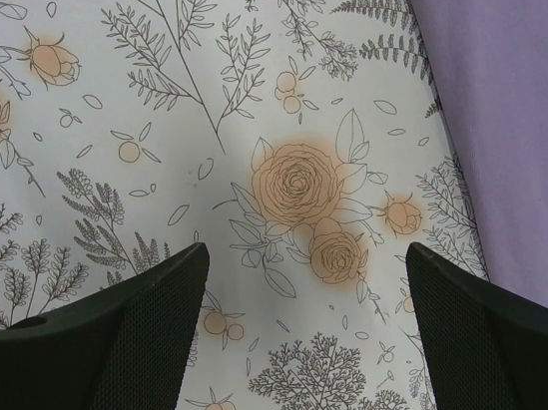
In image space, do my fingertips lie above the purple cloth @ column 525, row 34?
No
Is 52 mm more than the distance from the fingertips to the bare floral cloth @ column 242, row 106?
No
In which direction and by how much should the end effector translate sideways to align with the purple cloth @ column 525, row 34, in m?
0.107 right
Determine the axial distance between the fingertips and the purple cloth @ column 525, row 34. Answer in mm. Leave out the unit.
104
